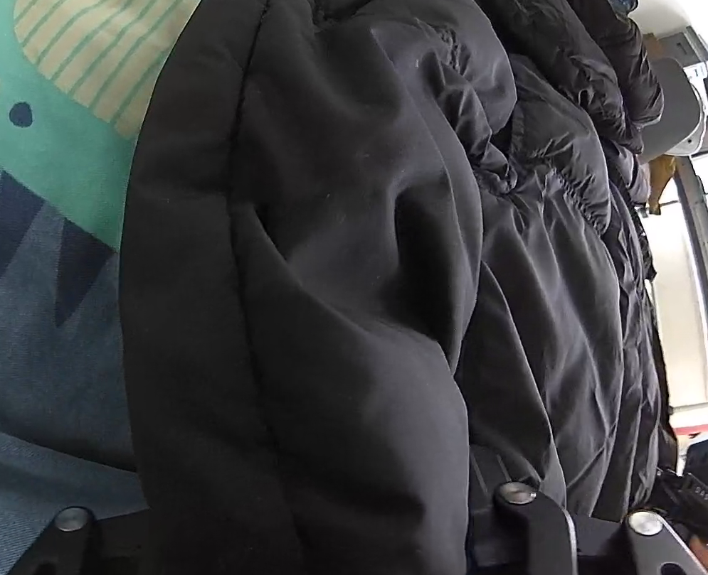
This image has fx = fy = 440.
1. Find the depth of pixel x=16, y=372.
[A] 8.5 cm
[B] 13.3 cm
[A] 8.5 cm
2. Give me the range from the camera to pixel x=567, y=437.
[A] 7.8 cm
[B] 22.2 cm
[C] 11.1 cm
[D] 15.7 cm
[D] 15.7 cm
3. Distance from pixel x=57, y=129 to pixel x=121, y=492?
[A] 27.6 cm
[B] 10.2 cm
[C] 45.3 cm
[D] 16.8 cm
[B] 10.2 cm
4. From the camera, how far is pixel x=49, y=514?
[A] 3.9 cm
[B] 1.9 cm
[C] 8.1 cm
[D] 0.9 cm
[C] 8.1 cm
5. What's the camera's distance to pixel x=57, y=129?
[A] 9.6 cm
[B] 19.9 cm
[A] 9.6 cm
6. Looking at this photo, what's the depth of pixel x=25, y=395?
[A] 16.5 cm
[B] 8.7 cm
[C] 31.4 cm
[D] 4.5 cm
[B] 8.7 cm
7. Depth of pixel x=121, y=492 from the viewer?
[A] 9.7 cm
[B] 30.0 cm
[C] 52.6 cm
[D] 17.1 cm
[A] 9.7 cm
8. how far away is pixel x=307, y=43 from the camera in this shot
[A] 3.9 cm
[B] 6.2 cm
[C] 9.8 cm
[C] 9.8 cm
